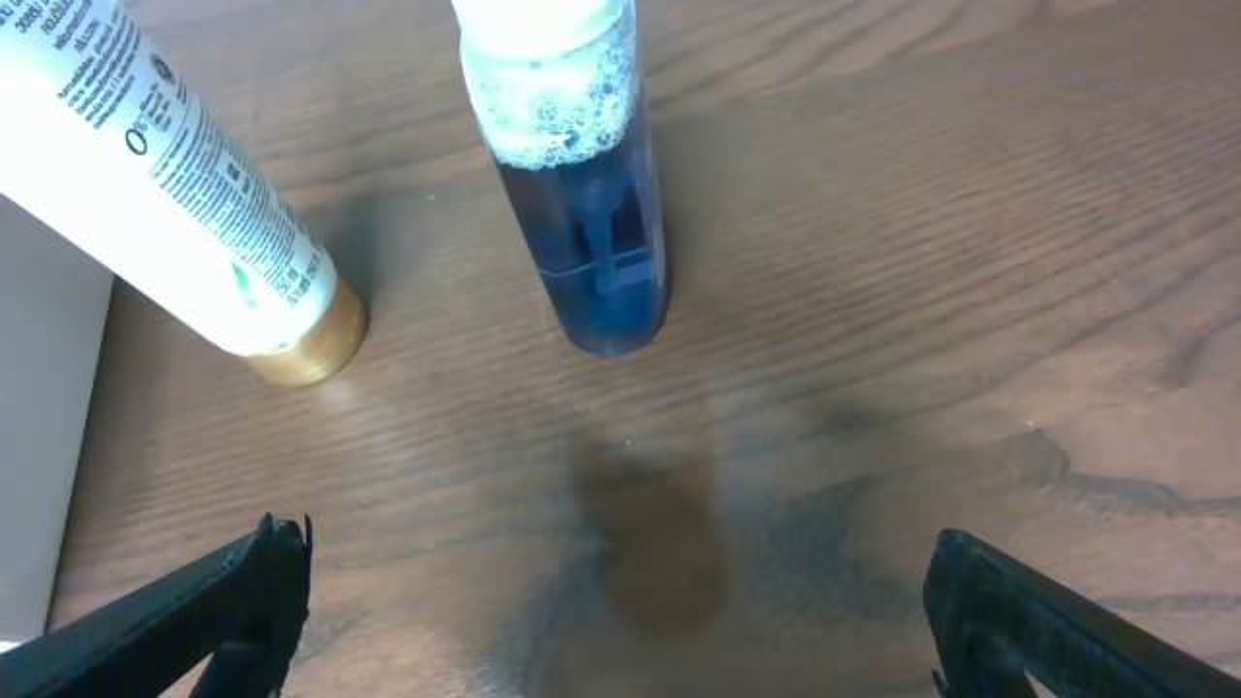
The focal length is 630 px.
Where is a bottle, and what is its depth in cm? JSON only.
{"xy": [127, 171], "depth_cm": 15.5}
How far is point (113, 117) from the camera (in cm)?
14.7
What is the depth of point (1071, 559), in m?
0.170
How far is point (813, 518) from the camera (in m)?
0.186
